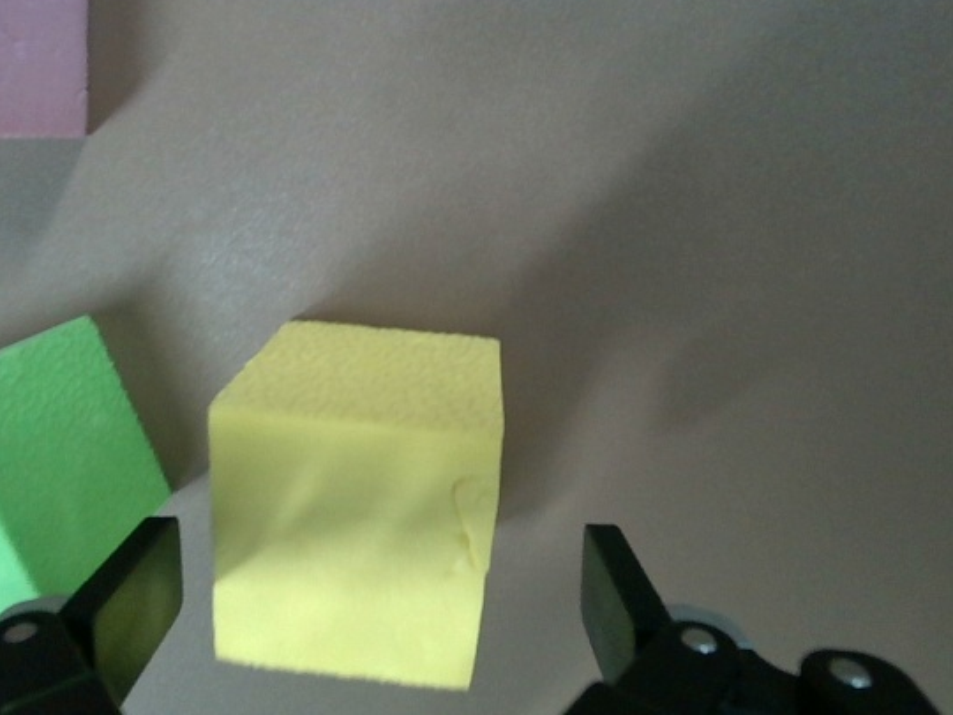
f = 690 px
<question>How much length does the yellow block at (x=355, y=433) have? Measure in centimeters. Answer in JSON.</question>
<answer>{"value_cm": 8.3}</answer>
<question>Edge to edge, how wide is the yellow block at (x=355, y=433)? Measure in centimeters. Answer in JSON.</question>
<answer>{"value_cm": 5.9}</answer>
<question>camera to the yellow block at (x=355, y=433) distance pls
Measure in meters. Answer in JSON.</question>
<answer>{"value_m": 0.137}</answer>
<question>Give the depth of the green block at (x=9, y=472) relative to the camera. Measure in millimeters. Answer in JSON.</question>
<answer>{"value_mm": 155}</answer>
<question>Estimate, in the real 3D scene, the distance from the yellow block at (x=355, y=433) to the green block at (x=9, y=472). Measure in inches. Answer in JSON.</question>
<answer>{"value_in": 3.3}</answer>
